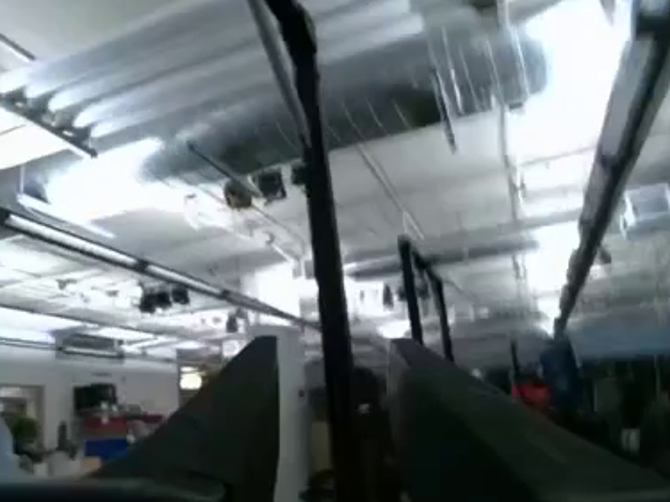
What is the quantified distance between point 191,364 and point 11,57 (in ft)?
10.425

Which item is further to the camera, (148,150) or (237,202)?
(237,202)

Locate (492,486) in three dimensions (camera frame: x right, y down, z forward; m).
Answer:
(0.018, 0.027, 0.067)

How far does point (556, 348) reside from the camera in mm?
4962

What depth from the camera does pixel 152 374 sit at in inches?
194.90

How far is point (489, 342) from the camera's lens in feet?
16.277

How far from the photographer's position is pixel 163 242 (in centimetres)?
430.7

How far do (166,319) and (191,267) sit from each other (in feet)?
1.920

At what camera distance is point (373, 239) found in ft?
15.643

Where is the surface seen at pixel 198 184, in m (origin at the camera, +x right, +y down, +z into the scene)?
(-0.861, -0.417, 3.583)

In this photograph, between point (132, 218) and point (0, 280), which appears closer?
point (132, 218)

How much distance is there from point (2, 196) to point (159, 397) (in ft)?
7.317

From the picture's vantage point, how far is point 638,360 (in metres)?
4.877

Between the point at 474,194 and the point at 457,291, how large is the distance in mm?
1068

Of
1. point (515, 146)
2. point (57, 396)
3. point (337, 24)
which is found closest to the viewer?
point (337, 24)

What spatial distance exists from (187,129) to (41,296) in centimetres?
255.1

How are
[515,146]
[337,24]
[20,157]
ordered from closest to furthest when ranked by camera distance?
[337,24] → [20,157] → [515,146]

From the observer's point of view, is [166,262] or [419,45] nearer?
[419,45]

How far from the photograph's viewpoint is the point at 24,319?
185.44 inches

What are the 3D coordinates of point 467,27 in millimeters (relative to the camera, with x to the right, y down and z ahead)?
(544, -933, 2535)

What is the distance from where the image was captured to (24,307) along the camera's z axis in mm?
4641

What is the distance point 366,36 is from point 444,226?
2.394 metres

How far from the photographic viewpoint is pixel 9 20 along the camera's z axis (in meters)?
2.326
